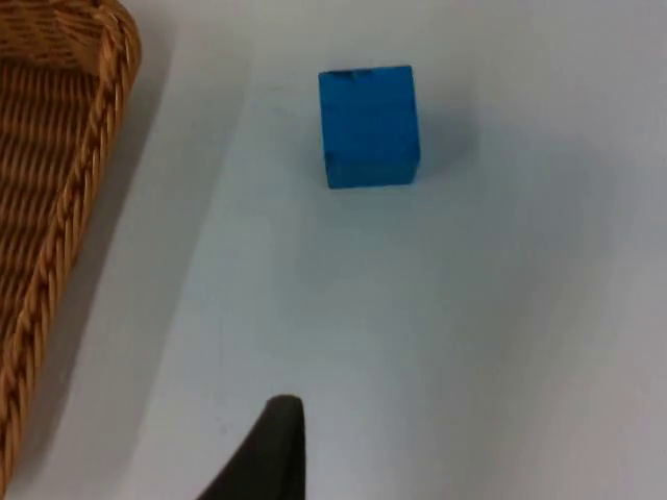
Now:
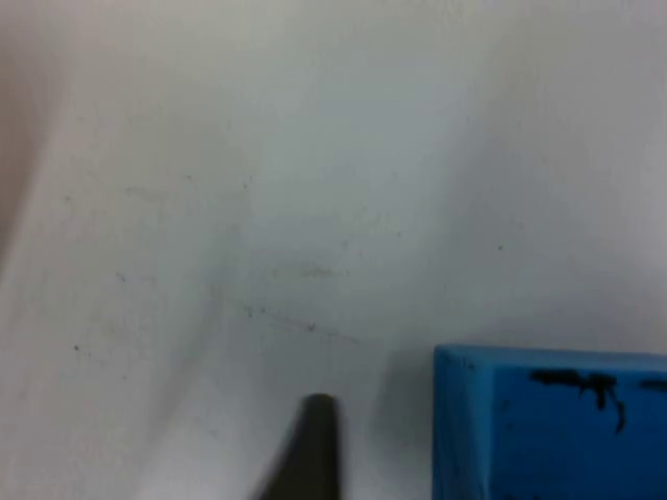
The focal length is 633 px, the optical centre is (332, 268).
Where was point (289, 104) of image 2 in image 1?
[266, 31]
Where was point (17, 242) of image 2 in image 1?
[169, 92]
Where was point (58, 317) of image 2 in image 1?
[187, 117]
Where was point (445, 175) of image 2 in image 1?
[328, 50]
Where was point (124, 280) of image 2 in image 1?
[210, 101]
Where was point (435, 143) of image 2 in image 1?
[323, 39]
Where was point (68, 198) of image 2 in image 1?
[186, 74]
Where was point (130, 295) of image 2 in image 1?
[213, 106]
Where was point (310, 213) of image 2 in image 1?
[278, 70]
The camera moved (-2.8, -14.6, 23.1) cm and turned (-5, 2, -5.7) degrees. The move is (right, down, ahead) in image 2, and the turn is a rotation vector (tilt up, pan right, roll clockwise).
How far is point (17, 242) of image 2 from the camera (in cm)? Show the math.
Match in image 1: (169, 92)
Lens distortion: small
With the camera's turn undone = (169, 92) rotated by (5, -2, 5.7) degrees = (162, 12)
Shift in y = 12 - 242 = -230 px
Pixels from centre = 12 - 268 = -256 px
Depth = (focal length × move down - pixels from centre × move ahead) / shift = (633 × (-14.6) - (-256) × 23.1) / (-230) = (-9241.8 - (-5913.6)) / (-230) = -3328.2 / (-230) = 14.5 cm
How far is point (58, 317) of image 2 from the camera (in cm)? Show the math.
Match in image 1: (187, 117)
Lens distortion: small
With the camera's turn undone = (187, 117) rotated by (5, -2, 5.7) degrees = (179, 40)
Shift in y = 40 - 317 = -277 px
Pixels from centre = 40 - 268 = -228 px
Depth = (focal length × move down - pixels from centre × move ahead) / shift = (633 × (-14.6) - (-228) × 23.1) / (-277) = (-9241.8 - (-5266.8)) / (-277) = -3975 / (-277) = 14.4 cm
